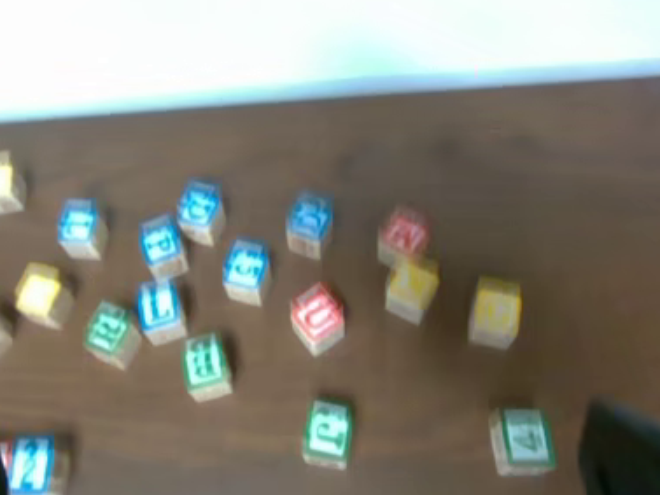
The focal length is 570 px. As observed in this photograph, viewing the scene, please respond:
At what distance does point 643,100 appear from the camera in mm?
569

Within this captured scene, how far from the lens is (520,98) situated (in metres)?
0.573

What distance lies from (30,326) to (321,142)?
1.019 feet

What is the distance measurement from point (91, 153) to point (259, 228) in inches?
7.80

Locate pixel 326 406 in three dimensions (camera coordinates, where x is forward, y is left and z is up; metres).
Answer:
(0.398, 0.003, -0.112)

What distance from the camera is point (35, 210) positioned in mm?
516

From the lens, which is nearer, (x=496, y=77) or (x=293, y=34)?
(x=293, y=34)

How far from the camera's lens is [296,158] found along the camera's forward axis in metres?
0.542

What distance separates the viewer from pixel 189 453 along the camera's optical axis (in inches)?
15.95

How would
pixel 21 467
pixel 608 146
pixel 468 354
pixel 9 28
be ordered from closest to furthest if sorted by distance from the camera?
pixel 21 467
pixel 468 354
pixel 9 28
pixel 608 146

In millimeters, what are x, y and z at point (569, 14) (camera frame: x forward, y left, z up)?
(514, -205, 201)

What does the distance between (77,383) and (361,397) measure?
22.3 cm

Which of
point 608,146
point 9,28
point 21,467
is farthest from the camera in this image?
point 608,146

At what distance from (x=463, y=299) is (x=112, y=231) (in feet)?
1.019

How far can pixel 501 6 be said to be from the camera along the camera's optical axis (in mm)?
502

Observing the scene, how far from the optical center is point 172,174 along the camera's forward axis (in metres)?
0.535

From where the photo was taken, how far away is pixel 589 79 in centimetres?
58.2

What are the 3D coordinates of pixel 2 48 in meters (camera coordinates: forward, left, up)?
(0.501, 0.305, 0.186)

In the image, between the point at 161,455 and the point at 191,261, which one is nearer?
the point at 161,455

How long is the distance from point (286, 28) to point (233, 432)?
34.6 centimetres

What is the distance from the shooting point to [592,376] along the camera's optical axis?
435mm

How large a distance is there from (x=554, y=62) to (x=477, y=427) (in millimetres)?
351

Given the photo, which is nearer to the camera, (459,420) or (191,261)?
(459,420)
